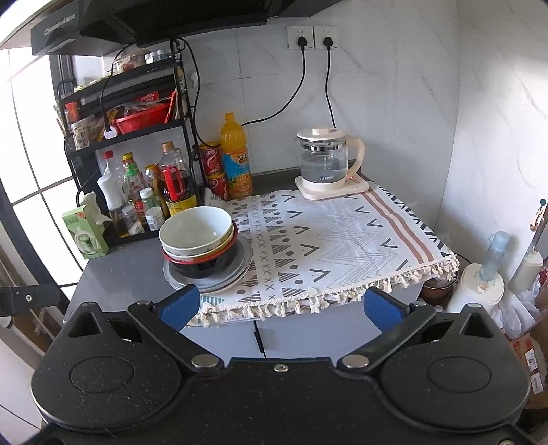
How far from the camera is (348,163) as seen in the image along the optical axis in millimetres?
853

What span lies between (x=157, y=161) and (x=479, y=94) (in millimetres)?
1281

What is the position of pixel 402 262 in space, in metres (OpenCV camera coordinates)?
(0.274, 0.081, 0.523)

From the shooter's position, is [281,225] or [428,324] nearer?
[428,324]

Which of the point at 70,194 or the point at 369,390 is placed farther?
the point at 70,194

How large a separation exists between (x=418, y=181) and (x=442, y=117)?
32.5 centimetres

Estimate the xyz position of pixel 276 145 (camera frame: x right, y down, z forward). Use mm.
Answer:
(-14, -270, 830)

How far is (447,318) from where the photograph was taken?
0.235 feet

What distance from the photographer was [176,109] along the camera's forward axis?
54.6cm

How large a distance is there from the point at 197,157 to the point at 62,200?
63.5 centimetres

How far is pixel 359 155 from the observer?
2.478 feet

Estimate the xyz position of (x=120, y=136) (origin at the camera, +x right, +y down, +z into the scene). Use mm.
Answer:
(-413, -231, 536)

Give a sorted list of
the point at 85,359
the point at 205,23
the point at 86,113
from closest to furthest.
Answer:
the point at 85,359 → the point at 205,23 → the point at 86,113

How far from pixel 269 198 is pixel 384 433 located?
0.770 meters

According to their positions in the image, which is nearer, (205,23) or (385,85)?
(205,23)

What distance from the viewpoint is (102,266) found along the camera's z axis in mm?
593

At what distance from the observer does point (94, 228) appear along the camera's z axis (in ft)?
1.934

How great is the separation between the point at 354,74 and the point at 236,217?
62.0 centimetres

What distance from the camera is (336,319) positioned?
0.591 metres

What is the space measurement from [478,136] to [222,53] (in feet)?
3.451

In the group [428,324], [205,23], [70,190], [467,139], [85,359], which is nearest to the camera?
[85,359]

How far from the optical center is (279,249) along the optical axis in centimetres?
59.4

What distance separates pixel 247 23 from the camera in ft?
1.789
